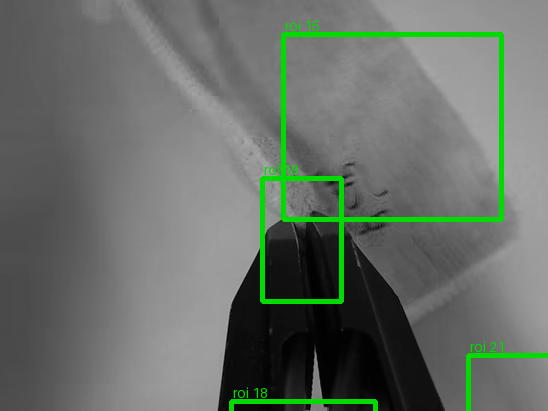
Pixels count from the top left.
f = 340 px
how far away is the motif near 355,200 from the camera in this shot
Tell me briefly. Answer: 17.8cm, roughly.
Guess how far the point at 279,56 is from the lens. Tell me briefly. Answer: Approximately 19.6cm.
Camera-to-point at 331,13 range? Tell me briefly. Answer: The point at 331,13 sits about 22.2cm away.
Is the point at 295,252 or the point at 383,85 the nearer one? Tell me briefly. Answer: The point at 295,252 is nearer.
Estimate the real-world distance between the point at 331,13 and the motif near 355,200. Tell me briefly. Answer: Somewhere around 13.2cm.
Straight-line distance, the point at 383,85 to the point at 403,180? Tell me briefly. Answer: Straight line: 6.4cm.
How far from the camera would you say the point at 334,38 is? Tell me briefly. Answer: 21.4cm, roughly.
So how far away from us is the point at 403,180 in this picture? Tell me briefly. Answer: About 18.9cm.
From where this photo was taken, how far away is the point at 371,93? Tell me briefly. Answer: 20.4cm from the camera.
